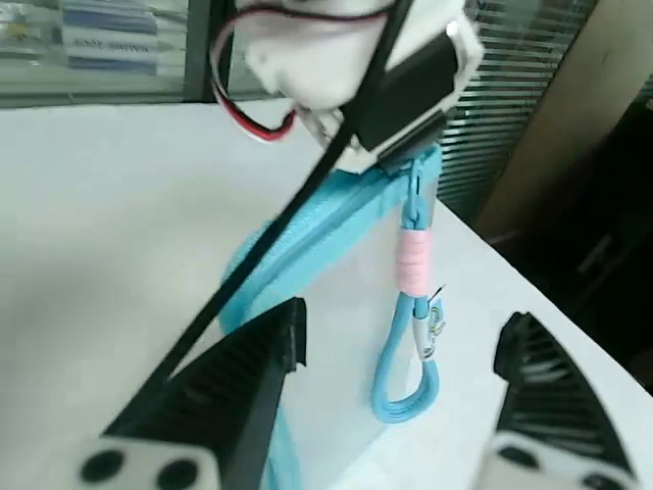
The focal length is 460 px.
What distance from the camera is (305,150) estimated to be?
0.563 metres

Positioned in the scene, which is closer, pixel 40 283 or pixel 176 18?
pixel 40 283

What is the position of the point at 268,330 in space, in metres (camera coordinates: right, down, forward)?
(-0.017, 0.021, 0.116)

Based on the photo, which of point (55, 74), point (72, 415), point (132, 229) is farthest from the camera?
point (55, 74)

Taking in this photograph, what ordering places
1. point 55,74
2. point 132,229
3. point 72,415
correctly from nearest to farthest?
point 72,415
point 132,229
point 55,74

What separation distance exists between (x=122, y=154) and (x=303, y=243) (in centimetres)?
38.0

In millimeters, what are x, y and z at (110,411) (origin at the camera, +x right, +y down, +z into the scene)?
(-142, 104, 289)

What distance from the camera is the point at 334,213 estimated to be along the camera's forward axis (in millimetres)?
172

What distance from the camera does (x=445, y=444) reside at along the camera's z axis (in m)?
0.330

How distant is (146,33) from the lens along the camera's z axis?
0.591 m

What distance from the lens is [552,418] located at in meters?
0.089

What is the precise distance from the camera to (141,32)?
0.588 metres

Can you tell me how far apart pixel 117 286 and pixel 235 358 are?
290mm

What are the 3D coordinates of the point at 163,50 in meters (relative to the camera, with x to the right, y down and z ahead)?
(-0.231, -0.259, 0.614)

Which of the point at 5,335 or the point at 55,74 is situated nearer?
the point at 5,335

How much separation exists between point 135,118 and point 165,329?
0.289 meters

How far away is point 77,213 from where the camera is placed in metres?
0.397

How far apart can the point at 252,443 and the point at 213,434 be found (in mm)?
12

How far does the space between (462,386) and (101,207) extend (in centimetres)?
34.5

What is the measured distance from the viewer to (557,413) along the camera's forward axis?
90 mm

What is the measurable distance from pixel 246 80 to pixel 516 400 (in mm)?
688

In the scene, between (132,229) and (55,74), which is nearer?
(132,229)

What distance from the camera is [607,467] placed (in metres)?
0.078
